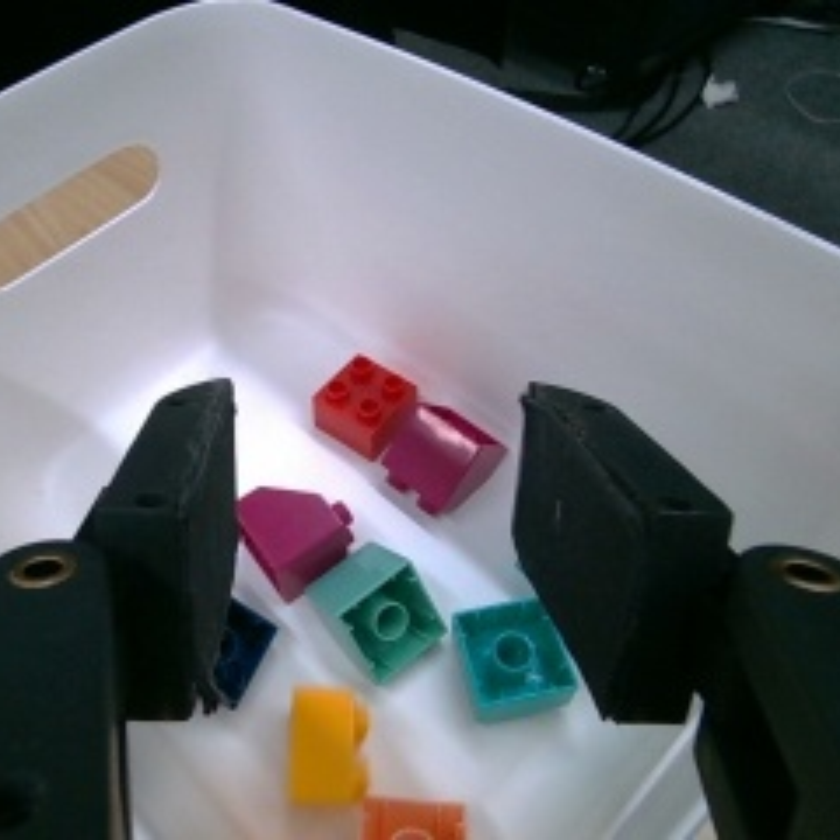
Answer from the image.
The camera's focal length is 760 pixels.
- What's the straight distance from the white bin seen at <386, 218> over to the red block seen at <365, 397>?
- ~7.0 cm
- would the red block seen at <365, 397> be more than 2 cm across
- Yes
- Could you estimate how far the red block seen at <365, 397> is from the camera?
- That's 30.7 cm.
